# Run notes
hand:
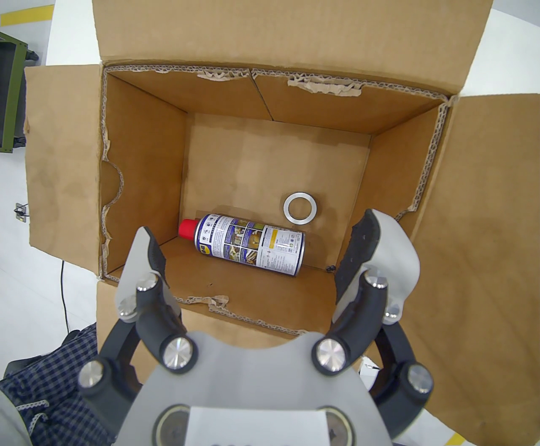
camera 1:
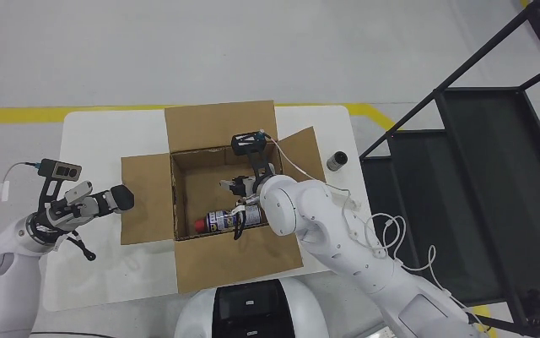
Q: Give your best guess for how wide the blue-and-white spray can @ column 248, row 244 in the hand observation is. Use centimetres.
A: 6.2 centimetres.
